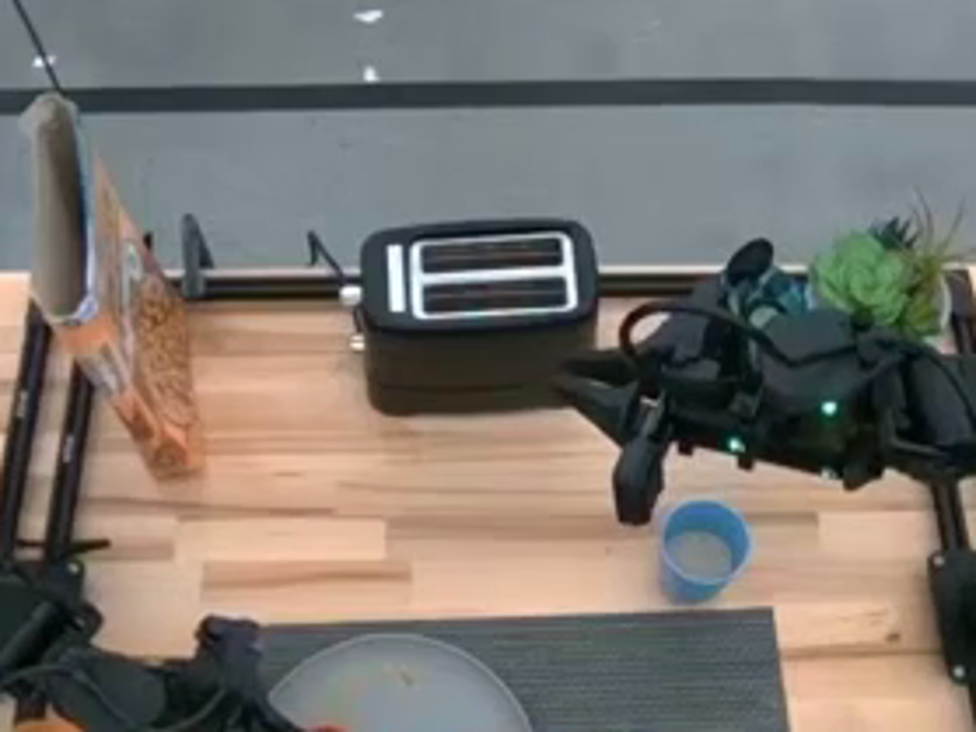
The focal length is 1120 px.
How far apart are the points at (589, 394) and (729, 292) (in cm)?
12.2
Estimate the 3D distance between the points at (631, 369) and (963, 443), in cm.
21.9
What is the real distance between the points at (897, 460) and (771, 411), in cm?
8.1
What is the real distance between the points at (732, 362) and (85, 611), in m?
0.494
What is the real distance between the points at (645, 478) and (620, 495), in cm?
2.0
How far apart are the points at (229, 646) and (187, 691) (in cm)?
4.7
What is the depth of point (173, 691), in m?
0.837
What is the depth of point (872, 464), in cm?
71.9
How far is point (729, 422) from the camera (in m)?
0.707
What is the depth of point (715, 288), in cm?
76.1
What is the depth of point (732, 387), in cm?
69.9
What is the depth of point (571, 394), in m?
0.756
